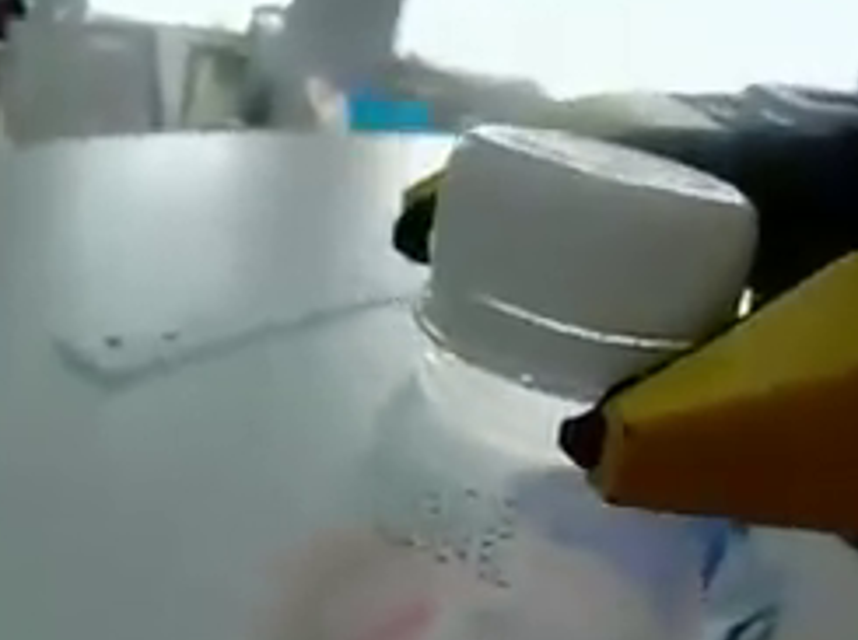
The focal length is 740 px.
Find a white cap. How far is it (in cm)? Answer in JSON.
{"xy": [590, 257], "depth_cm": 6.8}
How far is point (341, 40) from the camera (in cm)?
290.2
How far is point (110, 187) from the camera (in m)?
0.672
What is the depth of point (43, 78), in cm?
122.4
